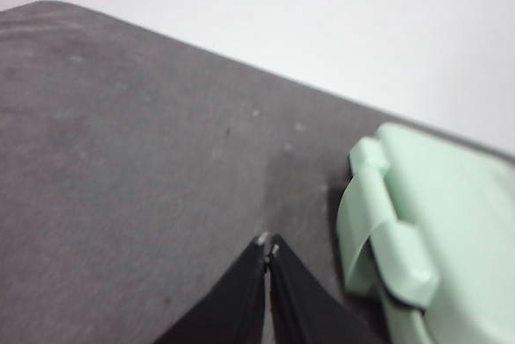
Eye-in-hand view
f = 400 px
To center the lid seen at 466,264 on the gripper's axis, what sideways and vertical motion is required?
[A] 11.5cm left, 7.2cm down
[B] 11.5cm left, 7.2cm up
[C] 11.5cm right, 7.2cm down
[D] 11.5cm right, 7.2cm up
[C]

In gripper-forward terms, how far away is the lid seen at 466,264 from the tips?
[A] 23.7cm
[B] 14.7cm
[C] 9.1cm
[C]

